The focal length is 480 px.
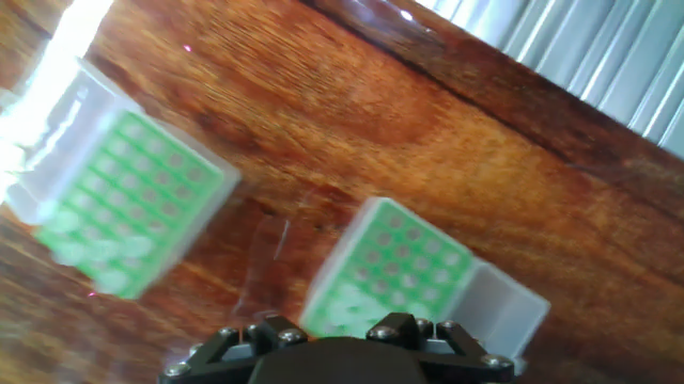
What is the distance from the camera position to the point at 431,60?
0.449 meters

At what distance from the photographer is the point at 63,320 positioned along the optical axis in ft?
1.510

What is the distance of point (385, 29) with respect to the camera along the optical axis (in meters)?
0.449

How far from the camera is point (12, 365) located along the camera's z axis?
46.3cm

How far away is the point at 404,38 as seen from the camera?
44.9cm

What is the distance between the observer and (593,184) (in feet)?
1.486

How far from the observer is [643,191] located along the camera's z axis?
454 mm
